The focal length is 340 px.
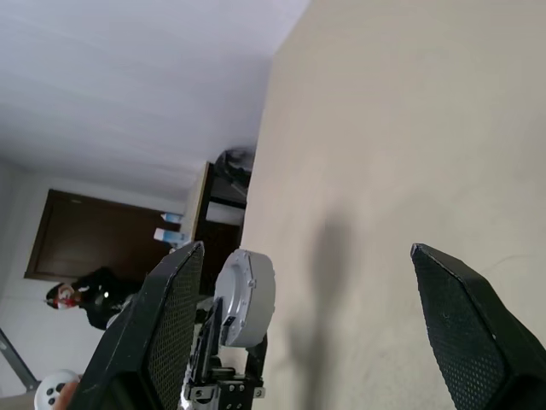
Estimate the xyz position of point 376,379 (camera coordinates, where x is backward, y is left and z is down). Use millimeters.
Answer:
(-246, -81, 129)

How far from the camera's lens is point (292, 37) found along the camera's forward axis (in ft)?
2.123

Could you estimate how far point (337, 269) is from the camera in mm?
324

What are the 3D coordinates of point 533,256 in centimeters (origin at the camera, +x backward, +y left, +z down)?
(-16.2, -13.0, 2.5)

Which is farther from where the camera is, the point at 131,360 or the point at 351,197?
the point at 351,197

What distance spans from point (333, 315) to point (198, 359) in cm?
12.7

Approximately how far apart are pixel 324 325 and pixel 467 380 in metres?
0.265

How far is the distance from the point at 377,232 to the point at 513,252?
0.113 metres

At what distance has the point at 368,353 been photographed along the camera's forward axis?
0.852 ft

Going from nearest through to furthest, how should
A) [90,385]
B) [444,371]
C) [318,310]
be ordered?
1. [90,385]
2. [444,371]
3. [318,310]

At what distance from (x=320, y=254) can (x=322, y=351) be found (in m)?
0.098

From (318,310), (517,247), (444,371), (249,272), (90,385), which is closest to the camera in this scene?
(90,385)

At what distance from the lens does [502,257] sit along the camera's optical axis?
0.176m

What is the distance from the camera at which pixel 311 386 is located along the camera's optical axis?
0.324m

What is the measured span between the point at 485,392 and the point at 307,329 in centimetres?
30.4

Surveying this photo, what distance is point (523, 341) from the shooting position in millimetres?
65

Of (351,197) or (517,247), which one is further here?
(351,197)

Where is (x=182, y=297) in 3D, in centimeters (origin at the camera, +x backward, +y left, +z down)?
(-8.2, 2.1, 2.3)

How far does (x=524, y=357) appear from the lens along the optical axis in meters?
0.062

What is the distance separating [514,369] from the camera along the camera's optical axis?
0.060 metres

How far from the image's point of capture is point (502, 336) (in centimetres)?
6.6

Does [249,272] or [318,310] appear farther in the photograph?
[318,310]

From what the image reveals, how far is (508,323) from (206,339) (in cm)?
24.5
